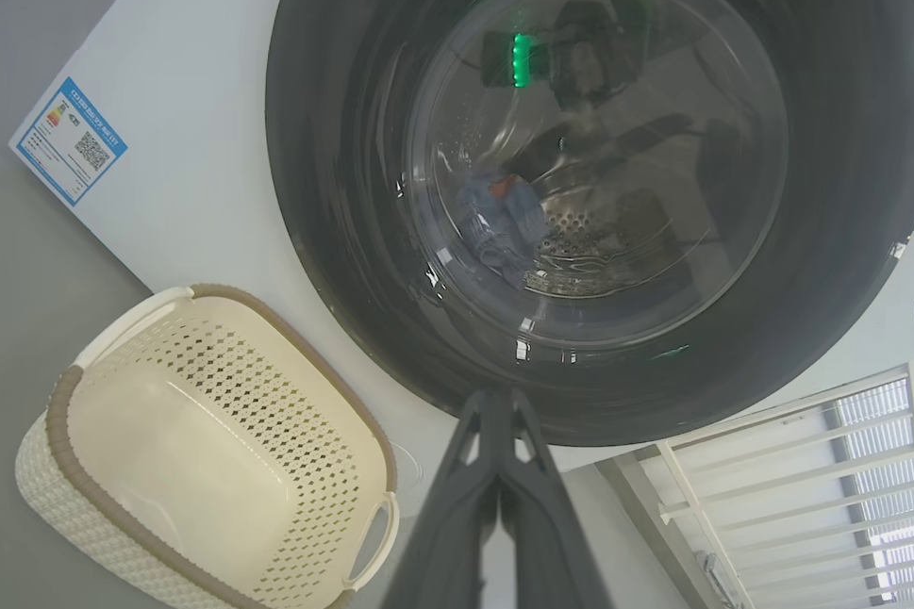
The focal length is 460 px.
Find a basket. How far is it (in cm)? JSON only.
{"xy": [206, 471], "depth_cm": 46.2}
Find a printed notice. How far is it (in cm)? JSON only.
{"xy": [72, 146], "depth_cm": 38.6}
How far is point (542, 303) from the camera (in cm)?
45.5
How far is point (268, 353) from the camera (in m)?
0.460
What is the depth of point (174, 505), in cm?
42.3
